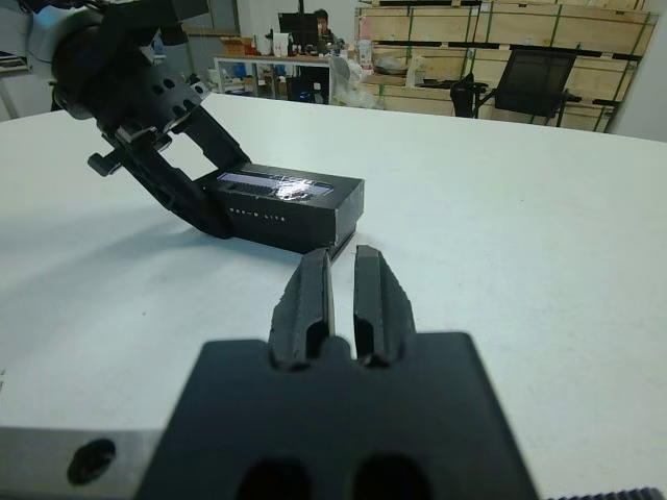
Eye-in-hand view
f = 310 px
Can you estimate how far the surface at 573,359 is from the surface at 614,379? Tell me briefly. The straight-line distance between the surface at 614,379 and the surface at 573,359 is 1.6 cm.
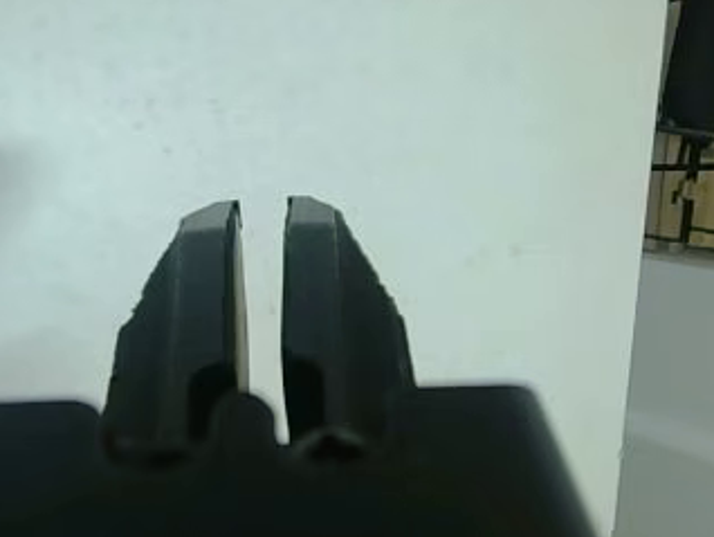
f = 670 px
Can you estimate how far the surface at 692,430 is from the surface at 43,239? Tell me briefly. The straight-line distance between the surface at 43,239 and the surface at 692,430 is 244.1 cm.
